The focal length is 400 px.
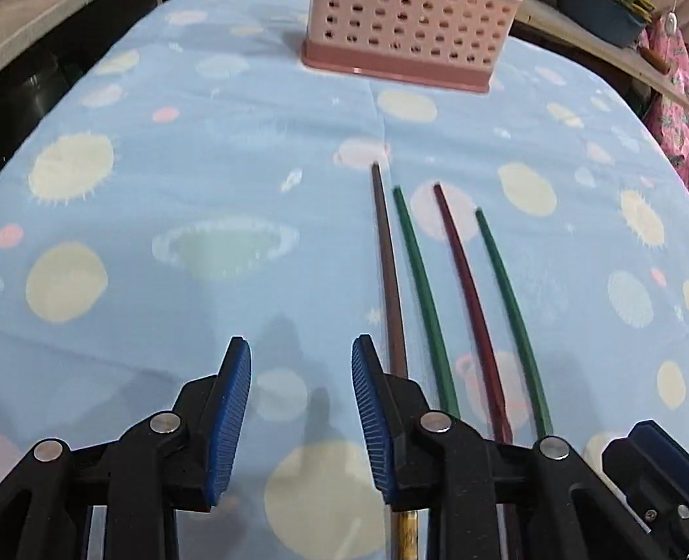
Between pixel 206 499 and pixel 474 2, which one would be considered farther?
pixel 474 2

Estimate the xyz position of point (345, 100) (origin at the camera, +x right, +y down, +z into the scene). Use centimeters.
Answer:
(0.3, -14.0, 29.1)

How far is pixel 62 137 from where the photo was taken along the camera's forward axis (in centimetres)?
21.8

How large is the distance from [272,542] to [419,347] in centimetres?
11.0

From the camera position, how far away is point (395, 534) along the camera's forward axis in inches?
5.51

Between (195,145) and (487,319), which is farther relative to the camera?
(195,145)

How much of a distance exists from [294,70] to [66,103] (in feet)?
0.644

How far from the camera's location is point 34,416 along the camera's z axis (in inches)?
5.11

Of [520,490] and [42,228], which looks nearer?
[520,490]

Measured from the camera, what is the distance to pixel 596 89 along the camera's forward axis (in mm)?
455

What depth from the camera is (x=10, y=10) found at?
21.2 cm

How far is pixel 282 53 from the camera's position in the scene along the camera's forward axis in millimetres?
321

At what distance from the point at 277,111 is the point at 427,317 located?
7.06 inches

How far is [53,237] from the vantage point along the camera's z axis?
17.8 centimetres

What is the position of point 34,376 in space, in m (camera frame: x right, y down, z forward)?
(-0.138, 0.049, 0.139)

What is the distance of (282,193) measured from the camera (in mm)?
225

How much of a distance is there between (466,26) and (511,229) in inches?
7.47
